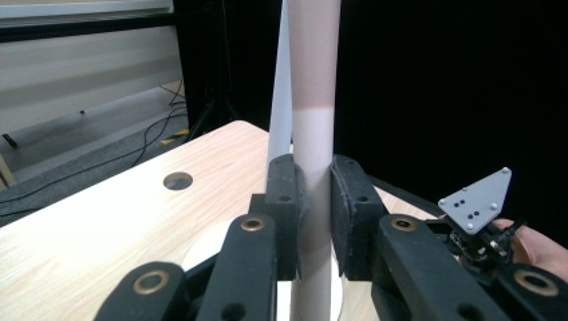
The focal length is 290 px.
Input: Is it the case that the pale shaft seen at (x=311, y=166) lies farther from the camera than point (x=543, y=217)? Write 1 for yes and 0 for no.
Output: 0
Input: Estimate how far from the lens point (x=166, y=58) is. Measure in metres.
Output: About 1.735 metres.
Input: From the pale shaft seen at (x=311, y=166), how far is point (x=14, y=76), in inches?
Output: About 61.9 inches.
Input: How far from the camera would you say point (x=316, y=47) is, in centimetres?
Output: About 8.3 centimetres.
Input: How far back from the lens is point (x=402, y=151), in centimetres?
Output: About 115.2 centimetres.
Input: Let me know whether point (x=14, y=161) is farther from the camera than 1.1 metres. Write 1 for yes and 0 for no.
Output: 1
